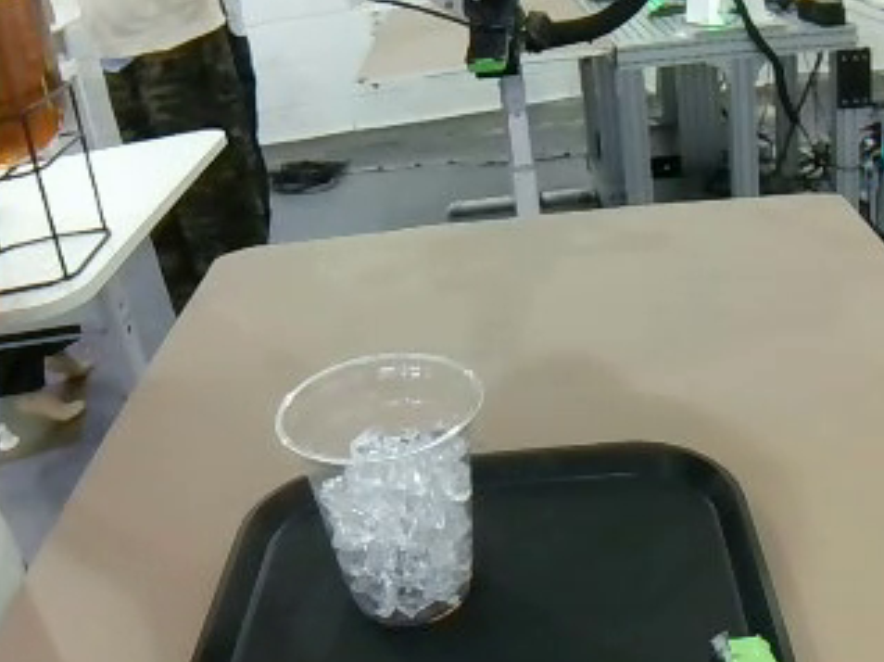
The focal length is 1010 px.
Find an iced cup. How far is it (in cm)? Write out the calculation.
Pixel: (379, 424)
Endpoints: (379, 357), (379, 621)
Size in pixels = 621 − 357 = 264 px
Real size ≈ 12.5 cm
Distance from the camera = focal length × real size / size in pixels = 1010 × 12.5 / 264 = 47.8 cm
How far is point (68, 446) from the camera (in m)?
2.46
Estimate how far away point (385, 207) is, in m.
3.52
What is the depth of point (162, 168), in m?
1.22
